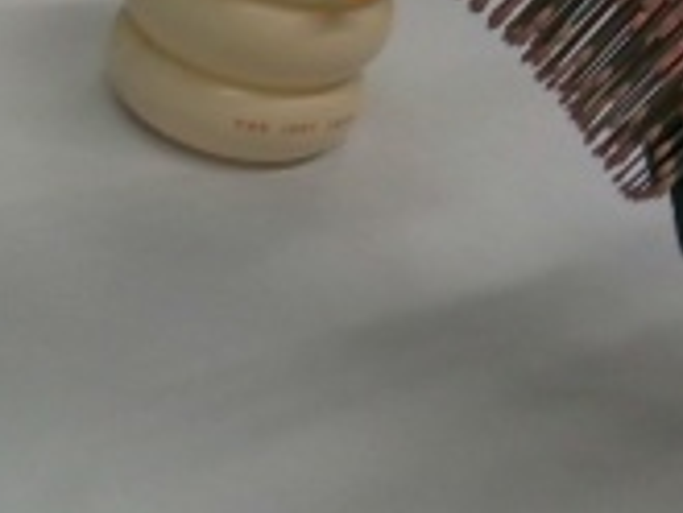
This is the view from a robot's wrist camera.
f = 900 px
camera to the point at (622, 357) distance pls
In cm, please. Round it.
The camera is 32 cm from the point at (622, 357).
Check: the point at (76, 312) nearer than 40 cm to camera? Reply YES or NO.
YES
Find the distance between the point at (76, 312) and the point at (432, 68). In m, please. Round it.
Estimated: 0.25 m.
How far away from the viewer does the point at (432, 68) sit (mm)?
Maybe 450 mm.
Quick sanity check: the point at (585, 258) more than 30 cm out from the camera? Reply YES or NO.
YES
